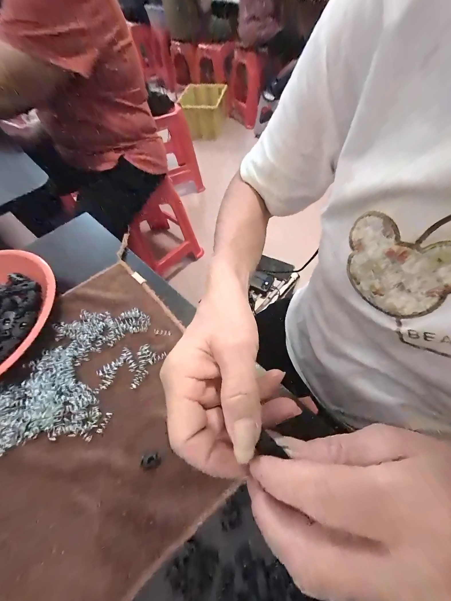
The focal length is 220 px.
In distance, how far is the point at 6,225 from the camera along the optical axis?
1.381 feet

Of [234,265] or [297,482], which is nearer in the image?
[297,482]

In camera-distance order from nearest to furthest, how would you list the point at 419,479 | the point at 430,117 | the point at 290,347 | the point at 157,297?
1. the point at 419,479
2. the point at 430,117
3. the point at 157,297
4. the point at 290,347

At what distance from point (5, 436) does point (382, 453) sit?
285 millimetres

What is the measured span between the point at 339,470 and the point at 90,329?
25.2 cm

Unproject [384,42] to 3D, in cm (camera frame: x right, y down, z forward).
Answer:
(10.6, -17.2, 14.9)

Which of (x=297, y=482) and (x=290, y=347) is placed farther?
(x=290, y=347)

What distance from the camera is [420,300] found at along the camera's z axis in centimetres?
18.9

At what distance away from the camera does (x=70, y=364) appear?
22.7cm

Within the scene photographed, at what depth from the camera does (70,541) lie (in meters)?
0.16

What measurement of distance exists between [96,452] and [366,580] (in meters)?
0.20

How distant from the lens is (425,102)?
0.15m

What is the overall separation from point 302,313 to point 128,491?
300 mm

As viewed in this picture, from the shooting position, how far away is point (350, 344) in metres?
0.27

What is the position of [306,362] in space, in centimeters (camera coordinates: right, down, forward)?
(12.5, 9.6, 34.8)

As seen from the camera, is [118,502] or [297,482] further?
[118,502]

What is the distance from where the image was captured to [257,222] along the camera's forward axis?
27.4 centimetres

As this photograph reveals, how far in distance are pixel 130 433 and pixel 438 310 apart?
0.921 ft

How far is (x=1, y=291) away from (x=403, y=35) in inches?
16.84

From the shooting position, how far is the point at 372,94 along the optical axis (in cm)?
16.5

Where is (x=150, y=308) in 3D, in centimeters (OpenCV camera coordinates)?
(-8.9, 0.9, 26.6)

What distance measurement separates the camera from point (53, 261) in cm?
37.3

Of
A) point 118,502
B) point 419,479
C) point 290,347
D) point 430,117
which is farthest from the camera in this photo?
point 290,347
